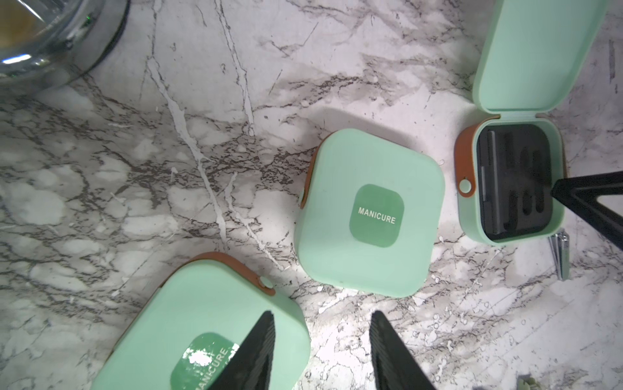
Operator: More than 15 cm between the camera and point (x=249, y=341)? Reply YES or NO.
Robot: NO
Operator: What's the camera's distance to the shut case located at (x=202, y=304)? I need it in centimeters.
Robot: 13.2
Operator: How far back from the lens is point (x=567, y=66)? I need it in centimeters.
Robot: 18.8
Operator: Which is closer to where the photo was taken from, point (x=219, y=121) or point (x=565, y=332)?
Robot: point (x=219, y=121)
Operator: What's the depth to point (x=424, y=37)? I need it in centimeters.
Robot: 19.3
